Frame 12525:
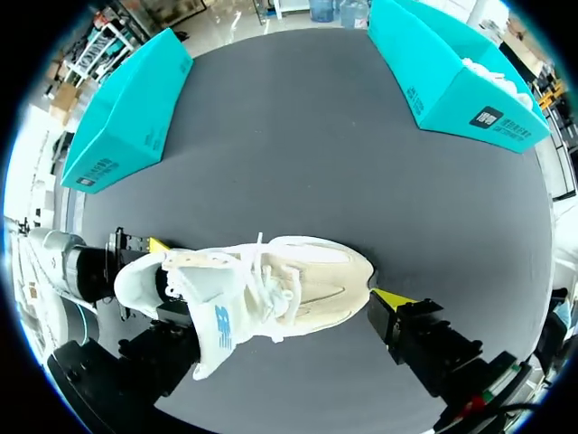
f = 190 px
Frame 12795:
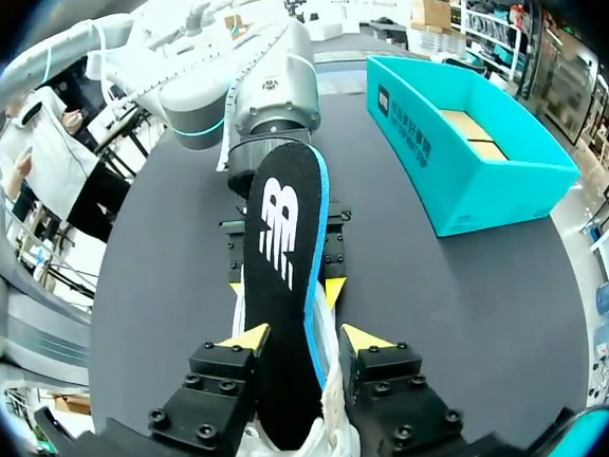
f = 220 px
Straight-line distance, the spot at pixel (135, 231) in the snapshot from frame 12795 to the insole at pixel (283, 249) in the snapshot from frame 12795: 436 millimetres.
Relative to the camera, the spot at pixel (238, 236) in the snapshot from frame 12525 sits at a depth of 231 millimetres.
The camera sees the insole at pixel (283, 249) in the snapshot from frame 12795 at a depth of 122 millimetres.
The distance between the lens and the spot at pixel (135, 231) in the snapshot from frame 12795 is 377 millimetres.
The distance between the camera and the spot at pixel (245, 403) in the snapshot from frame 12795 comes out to 62 millimetres.
